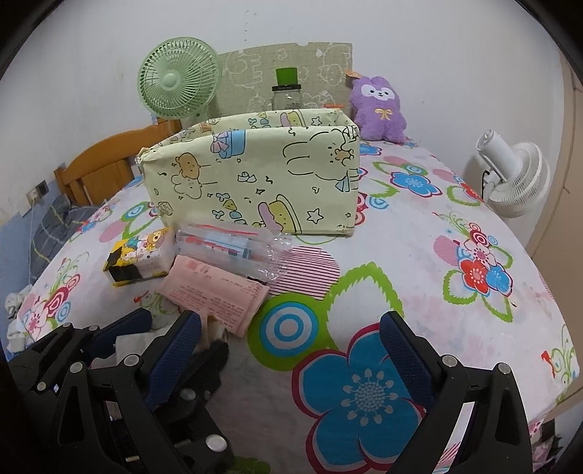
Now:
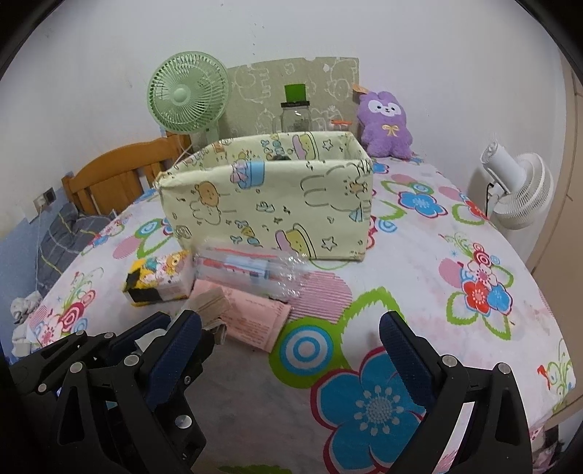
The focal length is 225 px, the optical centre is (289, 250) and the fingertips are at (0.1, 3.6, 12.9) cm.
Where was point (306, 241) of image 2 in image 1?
[290, 214]
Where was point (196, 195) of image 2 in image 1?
[176, 168]
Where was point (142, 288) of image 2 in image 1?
[122, 265]
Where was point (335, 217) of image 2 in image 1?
[320, 186]
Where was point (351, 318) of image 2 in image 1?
[338, 294]
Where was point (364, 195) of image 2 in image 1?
[350, 163]
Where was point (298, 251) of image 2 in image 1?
[283, 225]
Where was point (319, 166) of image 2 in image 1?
[301, 132]
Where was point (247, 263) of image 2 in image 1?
[227, 241]
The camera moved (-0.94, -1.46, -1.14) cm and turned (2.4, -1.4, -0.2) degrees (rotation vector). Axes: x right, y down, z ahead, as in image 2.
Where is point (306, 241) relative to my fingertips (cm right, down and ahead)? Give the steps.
In image 1: (290, 214)
Lens distortion: small
With the camera's turn undone = (290, 214) rotated by (-2.4, 1.4, 0.2) degrees = (296, 224)
Parallax in y = 224 - 241 = -17 px
Pixels from centre = 224 - 250 = -26 px
Depth = (focal length * move down - pixels from centre * move ahead) / parallax = (225 * (-1.46) - (-26) * (-1.14)) / (-17) = (-328.5 - 29.64) / (-17) = -358.14 / (-17) = 21.1 cm
Right of the camera = (x - centre x) * depth / focal length = (306 - 289) * 21.1 / 225 = 1.6 cm
Down from the camera = (y - centre y) * depth / focal length = (241 - 250) * 21.1 / 225 = -0.8 cm
From the fingertips = (right, down, depth) - fingertips = (1.6, -0.8, 21.1) - (0.1, 3.6, 12.9) = (1.5, -4.4, 8.2) cm
Is that point where the fingertips would close? no
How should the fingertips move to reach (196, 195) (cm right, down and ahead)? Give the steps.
In image 1: (176, 168)
Lens distortion: too large to triangulate
Depth by eye ~ 18.1 cm
Right of the camera ~ -8.2 cm
Down from the camera ~ -4.8 cm
From the fingertips = (right, down, depth) - fingertips = (-8.2, -4.8, 18.1) - (0.1, 3.6, 12.9) = (-8.3, -8.4, 5.2) cm
Is that point where the fingertips would close? no
